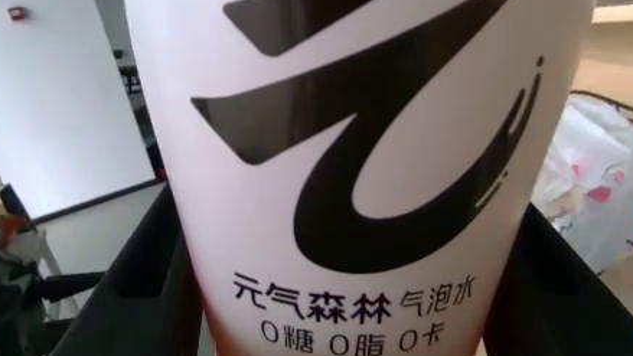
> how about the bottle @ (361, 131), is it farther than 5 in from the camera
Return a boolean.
False
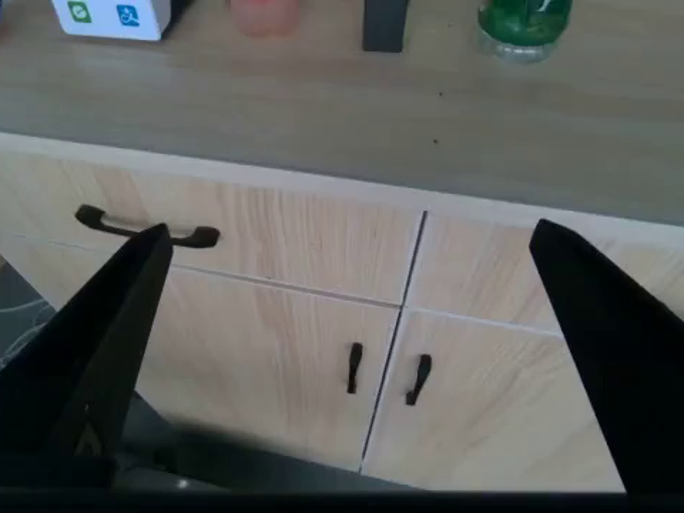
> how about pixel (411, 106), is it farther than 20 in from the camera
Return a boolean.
False
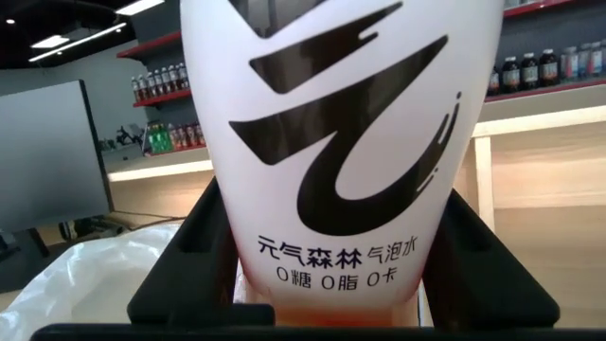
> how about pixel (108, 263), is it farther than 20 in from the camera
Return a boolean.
False
